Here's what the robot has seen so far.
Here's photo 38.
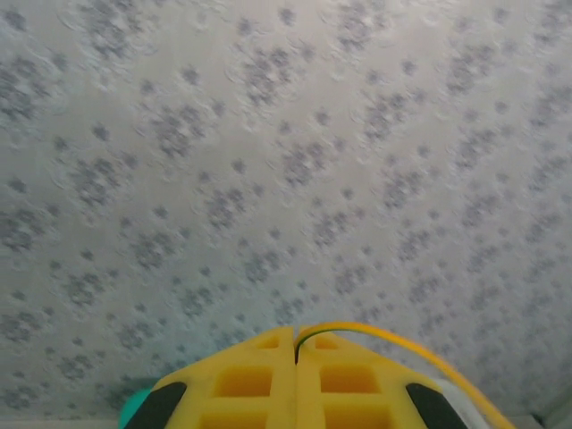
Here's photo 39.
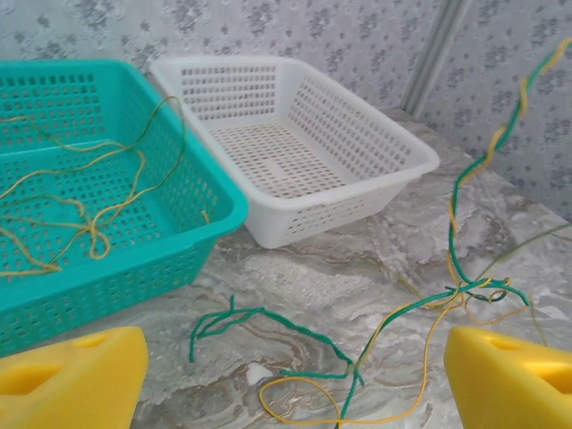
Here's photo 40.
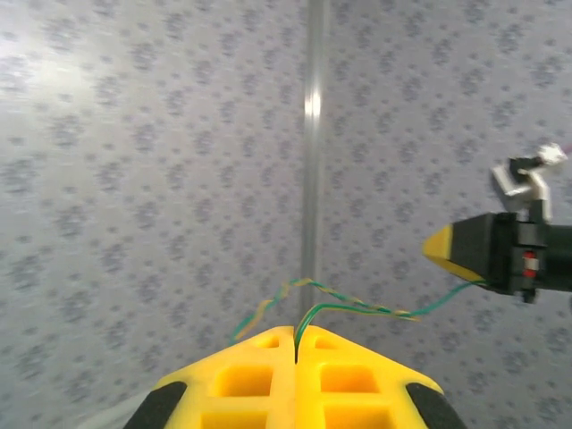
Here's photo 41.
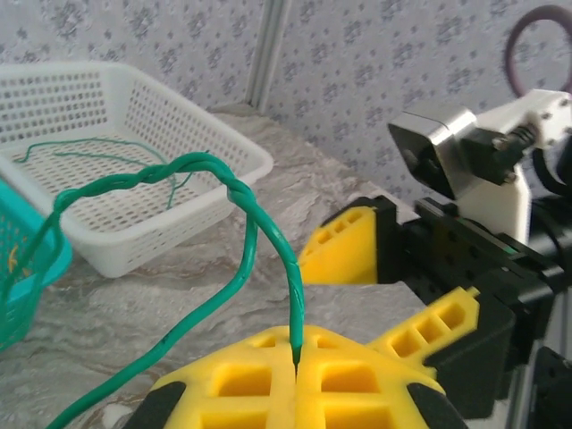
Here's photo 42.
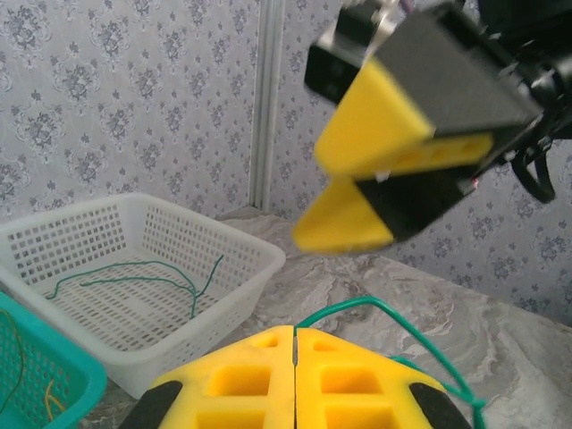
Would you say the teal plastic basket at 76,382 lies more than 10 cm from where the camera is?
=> yes
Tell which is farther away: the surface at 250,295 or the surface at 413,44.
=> surface at 250,295
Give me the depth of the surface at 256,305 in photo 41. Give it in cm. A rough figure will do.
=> 41
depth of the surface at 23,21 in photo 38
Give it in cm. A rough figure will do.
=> 23
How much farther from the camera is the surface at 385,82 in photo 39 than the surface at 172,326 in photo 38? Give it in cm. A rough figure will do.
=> 37
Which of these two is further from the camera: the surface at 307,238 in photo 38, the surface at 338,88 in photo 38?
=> surface at 307,238 in photo 38
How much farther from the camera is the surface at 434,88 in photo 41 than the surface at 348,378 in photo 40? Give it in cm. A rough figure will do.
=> 58
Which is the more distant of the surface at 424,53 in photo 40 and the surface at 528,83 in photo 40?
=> surface at 424,53 in photo 40
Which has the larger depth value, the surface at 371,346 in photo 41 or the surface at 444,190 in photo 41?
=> surface at 444,190 in photo 41
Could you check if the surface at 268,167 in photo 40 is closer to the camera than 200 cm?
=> yes
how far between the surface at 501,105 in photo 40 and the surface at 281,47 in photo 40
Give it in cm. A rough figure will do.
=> 47
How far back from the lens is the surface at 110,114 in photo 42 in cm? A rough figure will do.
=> 57
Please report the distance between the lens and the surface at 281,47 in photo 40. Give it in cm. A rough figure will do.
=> 80
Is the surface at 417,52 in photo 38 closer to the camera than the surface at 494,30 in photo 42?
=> no
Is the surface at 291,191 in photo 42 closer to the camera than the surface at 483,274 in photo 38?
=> no
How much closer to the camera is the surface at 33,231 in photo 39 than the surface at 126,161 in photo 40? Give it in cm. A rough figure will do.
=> 21
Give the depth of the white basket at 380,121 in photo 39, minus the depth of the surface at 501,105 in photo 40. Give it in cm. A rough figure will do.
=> -14
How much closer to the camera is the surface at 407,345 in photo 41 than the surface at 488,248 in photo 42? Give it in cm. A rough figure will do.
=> 52
